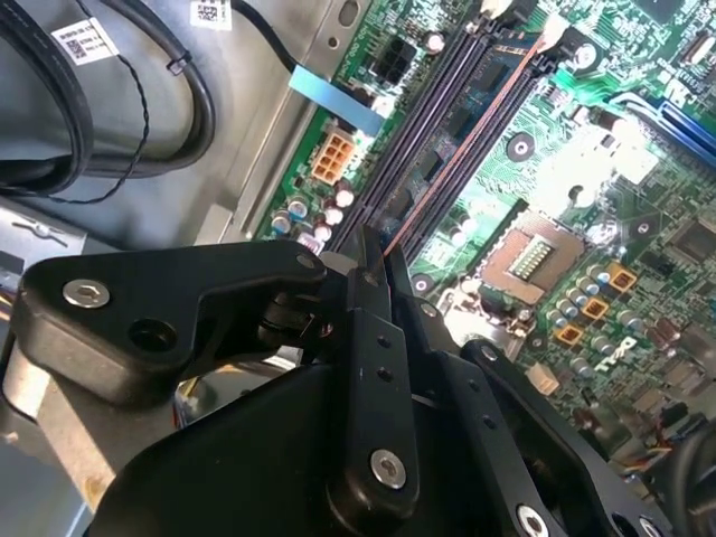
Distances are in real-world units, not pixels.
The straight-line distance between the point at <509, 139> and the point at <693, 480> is 170 mm.
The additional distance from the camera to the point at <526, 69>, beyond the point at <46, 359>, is 98 mm.
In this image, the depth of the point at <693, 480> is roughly 193 mm.
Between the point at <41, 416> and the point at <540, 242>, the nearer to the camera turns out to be the point at <41, 416>.
